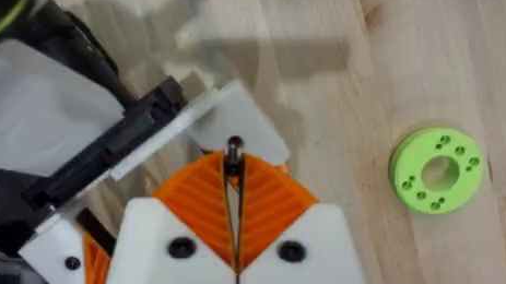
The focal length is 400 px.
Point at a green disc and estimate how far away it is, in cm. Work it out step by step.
Pixel: (436, 163)
Opposite edges: (404, 201), (469, 136)
Span in the image = √((469 − 404)² + (201 − 136)²) = 92 px
Real span ≈ 8.8 cm
Distance from the camera = focal length × real span ÷ span in the image = 400 × 8.8 ÷ 92 = 38.3 cm
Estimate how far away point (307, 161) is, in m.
0.417
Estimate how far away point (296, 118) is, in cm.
40.8
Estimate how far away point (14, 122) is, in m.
0.172
